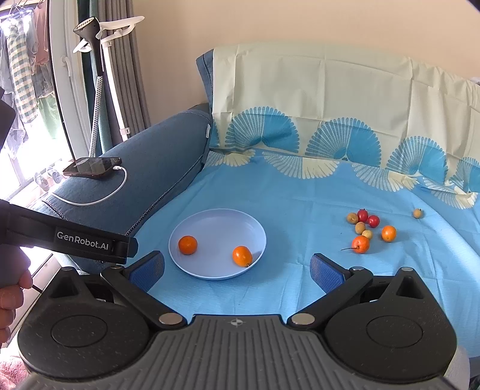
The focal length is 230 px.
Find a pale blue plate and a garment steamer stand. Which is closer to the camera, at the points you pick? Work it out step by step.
Pale blue plate: pixel (219, 225), depth ≈ 50.7 cm
Garment steamer stand: pixel (99, 75), depth ≈ 65.9 cm
Comparison: 50.7 < 65.9
Closer: pale blue plate
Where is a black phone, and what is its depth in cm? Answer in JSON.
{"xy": [93, 166], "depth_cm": 43.2}
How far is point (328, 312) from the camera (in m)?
0.060
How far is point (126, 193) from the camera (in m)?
0.450
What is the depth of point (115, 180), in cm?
42.7
